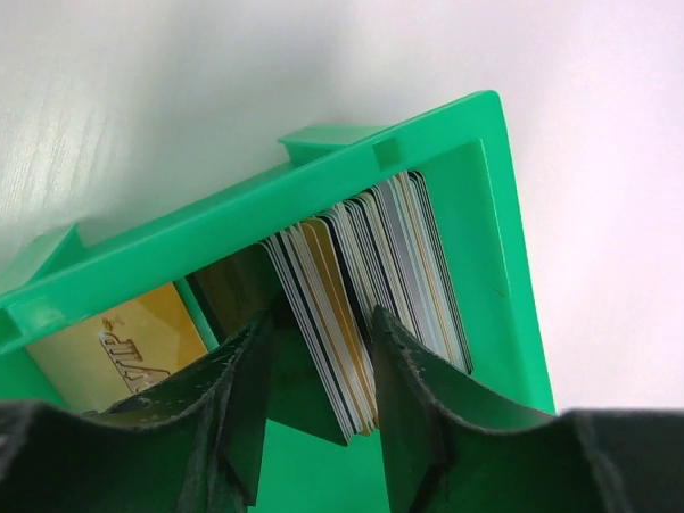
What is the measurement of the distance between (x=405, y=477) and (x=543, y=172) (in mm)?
194

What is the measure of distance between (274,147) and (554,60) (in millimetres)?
146

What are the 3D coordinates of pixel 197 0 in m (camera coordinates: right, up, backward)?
(-0.050, 0.088, -0.151)

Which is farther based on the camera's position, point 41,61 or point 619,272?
point 619,272

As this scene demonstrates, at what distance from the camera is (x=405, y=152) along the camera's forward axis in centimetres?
11.2

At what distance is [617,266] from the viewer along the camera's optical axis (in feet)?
0.902

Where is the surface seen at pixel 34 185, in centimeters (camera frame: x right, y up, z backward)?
(-10.3, 2.4, -14.6)

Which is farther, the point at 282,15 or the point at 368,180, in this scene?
the point at 282,15

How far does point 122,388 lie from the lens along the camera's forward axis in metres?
0.159

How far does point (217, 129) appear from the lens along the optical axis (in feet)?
0.539

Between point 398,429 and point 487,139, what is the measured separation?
7.9 cm

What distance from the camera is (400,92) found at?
0.620 feet

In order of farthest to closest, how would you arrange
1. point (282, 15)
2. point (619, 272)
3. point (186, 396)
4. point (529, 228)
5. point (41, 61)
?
point (619, 272), point (529, 228), point (282, 15), point (41, 61), point (186, 396)

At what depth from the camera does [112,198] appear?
0.156 meters

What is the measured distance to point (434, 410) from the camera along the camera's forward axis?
7.0 cm

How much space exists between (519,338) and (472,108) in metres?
0.077

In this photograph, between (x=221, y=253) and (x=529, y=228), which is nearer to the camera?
(x=221, y=253)

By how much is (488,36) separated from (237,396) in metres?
0.190

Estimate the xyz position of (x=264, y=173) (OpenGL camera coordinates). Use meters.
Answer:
(-0.030, 0.033, -0.174)

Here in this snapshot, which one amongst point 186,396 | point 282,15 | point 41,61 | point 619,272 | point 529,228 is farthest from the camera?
point 619,272

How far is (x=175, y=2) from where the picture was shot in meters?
0.149

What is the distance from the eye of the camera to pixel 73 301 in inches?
3.60

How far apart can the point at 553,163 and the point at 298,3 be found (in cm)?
15.1
